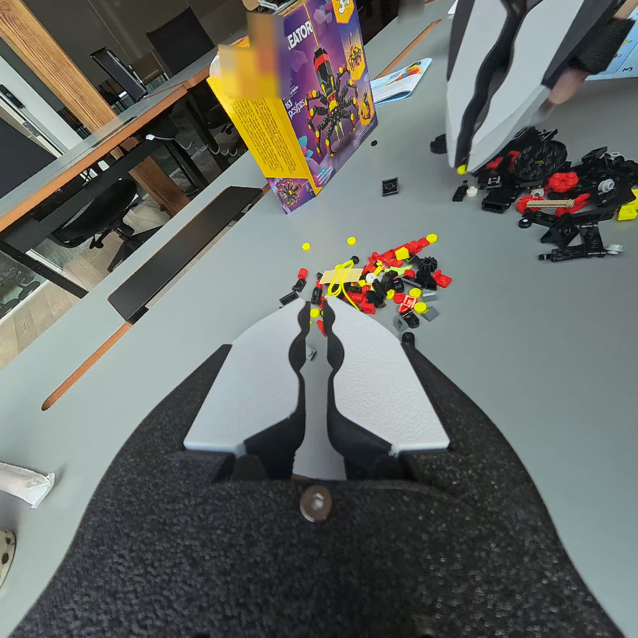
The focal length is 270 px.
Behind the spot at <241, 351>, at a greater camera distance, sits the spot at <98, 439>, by 13.9 centimetres.
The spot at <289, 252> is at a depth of 28.2 centimetres.
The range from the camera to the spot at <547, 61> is 14.9 centimetres.
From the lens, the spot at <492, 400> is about 14.0 centimetres away.
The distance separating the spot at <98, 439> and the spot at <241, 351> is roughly 23.4 centimetres.
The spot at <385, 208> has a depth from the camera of 26.3 centimetres.
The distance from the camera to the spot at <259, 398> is 7.4 centimetres.
